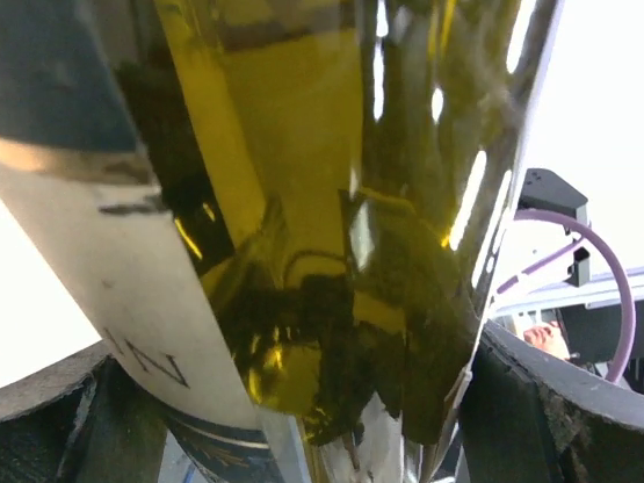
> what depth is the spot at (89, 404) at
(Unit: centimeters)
8.4 centimeters.
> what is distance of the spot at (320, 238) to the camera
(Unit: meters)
0.065 meters.
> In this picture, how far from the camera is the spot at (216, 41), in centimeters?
4.9 centimeters.
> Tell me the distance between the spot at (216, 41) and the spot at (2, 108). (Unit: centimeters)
2.4 centimeters.
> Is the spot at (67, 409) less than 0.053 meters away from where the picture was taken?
No.
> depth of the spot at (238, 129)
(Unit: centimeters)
5.5 centimeters.
